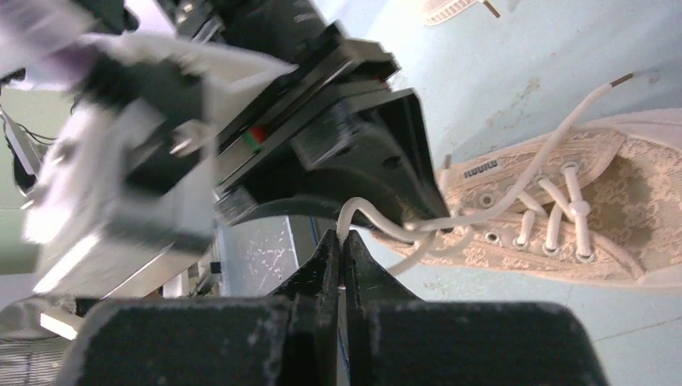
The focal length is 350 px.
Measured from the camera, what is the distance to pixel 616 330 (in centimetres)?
21.0

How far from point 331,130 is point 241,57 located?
0.03 m

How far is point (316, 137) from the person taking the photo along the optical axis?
109mm

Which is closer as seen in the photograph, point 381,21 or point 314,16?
point 314,16

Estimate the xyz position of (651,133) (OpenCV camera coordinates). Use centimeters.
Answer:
(14.5, -2.9, 16.2)

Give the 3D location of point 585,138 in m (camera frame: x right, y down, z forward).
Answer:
(0.130, -0.029, 0.184)

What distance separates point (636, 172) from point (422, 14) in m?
0.23

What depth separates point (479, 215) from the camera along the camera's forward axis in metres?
0.20

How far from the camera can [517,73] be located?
267 millimetres

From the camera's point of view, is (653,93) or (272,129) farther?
(653,93)

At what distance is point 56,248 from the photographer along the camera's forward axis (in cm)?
6.6

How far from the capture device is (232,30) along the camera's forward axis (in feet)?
0.42

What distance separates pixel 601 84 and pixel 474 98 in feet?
0.31

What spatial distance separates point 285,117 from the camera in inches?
4.46

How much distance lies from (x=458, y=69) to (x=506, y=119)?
0.232 ft

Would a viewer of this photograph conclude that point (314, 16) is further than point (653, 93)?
No

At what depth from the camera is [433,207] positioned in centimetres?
18.0
